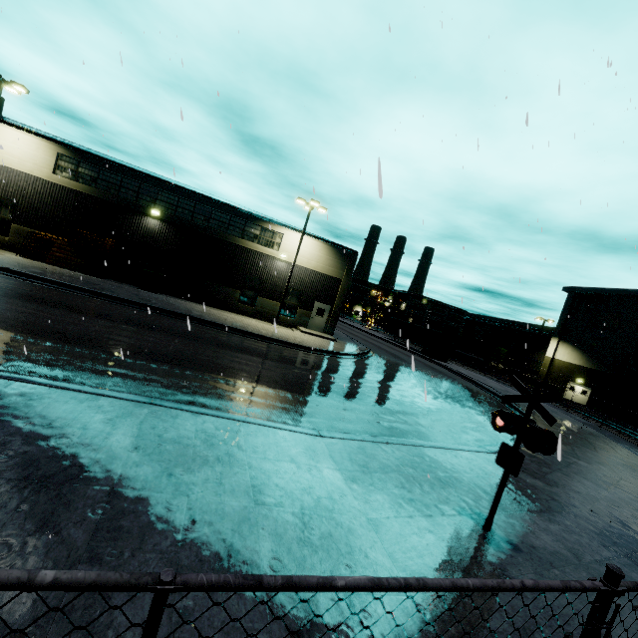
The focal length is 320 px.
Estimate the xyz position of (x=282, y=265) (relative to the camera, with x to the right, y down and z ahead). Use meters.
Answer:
(-3.02, -4.43, 26.47)

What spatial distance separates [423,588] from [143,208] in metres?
27.3

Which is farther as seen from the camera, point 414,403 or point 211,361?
point 414,403

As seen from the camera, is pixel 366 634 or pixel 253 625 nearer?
pixel 253 625

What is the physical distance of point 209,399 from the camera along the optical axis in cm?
806

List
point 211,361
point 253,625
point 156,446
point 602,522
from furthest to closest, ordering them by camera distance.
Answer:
point 211,361 → point 602,522 → point 156,446 → point 253,625

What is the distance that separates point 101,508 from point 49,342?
6.96 m

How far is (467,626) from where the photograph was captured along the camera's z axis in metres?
3.59

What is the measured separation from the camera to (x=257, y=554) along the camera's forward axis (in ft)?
11.9

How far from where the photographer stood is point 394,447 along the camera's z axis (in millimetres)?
8117

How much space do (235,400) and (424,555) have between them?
5605mm

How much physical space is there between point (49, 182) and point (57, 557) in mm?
27109

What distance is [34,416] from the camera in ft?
15.8

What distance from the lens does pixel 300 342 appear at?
20609 millimetres

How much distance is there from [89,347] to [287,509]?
7.72m

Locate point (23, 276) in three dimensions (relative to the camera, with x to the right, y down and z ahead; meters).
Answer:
(-13.90, -1.99, 15.00)

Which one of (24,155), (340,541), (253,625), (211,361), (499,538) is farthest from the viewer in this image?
(24,155)

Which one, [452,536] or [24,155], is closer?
[452,536]

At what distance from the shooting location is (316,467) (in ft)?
19.5

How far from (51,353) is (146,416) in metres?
4.10

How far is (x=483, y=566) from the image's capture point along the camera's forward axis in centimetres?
468

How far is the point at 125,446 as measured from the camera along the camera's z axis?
15.7 ft

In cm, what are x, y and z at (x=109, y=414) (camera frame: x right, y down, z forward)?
(-361, 164, 548)
